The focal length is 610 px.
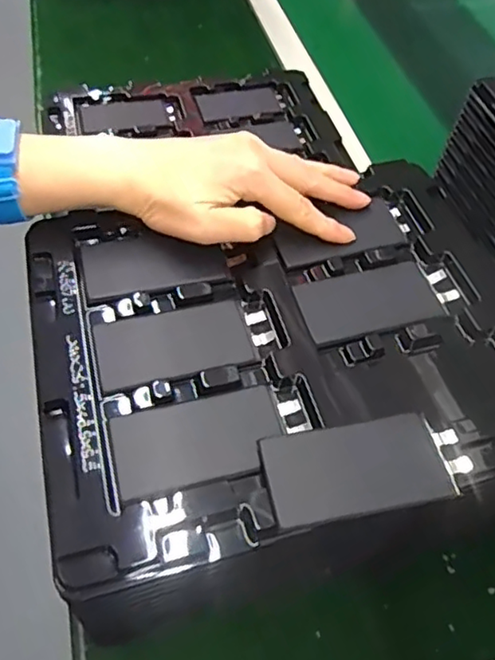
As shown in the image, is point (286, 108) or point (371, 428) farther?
point (286, 108)

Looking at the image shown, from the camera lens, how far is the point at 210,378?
1.077 ft

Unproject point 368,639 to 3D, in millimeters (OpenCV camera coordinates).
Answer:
(73, 182, 396)

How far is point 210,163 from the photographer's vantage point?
0.36m

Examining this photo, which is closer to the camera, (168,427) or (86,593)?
(86,593)

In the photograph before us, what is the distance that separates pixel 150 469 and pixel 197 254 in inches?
5.41

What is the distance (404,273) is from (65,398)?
212mm

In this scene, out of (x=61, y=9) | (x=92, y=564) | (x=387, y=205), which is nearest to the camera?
(x=92, y=564)

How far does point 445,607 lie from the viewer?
1.343 ft

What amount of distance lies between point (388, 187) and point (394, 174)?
0.02 m

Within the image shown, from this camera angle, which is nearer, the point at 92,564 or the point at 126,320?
the point at 92,564

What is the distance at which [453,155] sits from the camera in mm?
465

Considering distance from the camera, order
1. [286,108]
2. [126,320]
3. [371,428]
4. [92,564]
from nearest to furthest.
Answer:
[92,564] < [371,428] < [126,320] < [286,108]

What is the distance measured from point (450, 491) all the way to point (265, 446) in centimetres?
8.7

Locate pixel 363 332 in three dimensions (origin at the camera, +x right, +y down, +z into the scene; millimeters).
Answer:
(66, 0, 352)

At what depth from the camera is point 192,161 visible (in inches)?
14.14

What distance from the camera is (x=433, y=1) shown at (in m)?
0.90

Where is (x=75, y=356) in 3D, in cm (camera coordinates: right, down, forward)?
(-9.0, 1.2, 32.4)

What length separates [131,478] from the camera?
0.29 metres

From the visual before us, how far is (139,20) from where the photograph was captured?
28.80 inches

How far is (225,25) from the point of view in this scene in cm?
74.5

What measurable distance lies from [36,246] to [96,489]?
15.5cm

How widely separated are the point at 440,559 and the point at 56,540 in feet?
0.85
